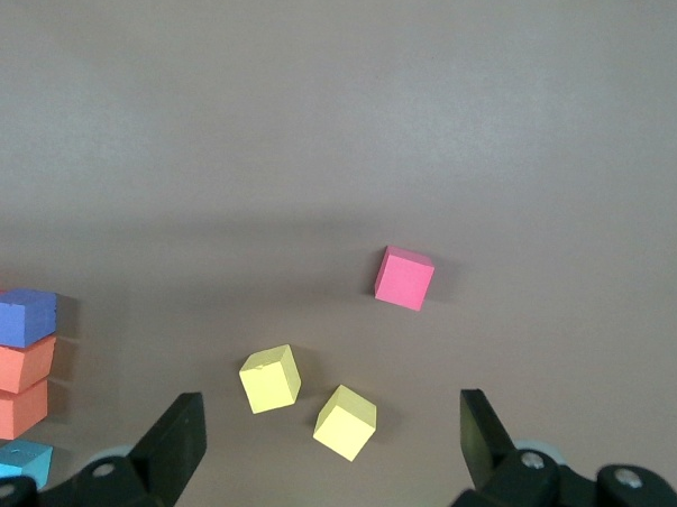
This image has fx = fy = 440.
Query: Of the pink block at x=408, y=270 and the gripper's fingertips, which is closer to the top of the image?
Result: The pink block at x=408, y=270 is closer to the top edge than the gripper's fingertips.
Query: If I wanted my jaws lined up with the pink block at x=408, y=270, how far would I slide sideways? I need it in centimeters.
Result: About 7.1 cm to the right.
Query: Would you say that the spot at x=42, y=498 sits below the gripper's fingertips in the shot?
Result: Yes.
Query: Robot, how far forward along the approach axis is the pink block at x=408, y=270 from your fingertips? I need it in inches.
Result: 14.7 in.
